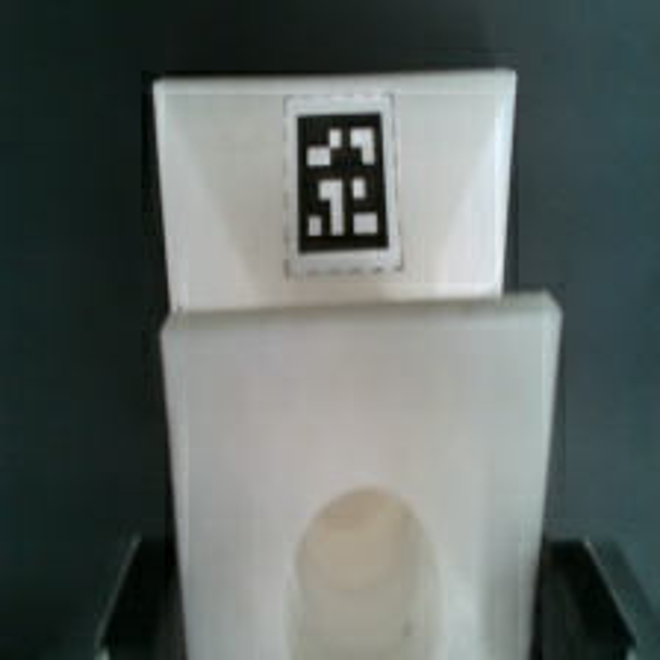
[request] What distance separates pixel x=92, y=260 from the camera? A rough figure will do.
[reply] 0.13 m
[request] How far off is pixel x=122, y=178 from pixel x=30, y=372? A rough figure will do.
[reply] 0.04 m
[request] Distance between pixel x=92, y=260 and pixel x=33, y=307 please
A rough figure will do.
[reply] 0.02 m
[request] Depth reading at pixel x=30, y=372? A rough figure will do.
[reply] 0.13 m
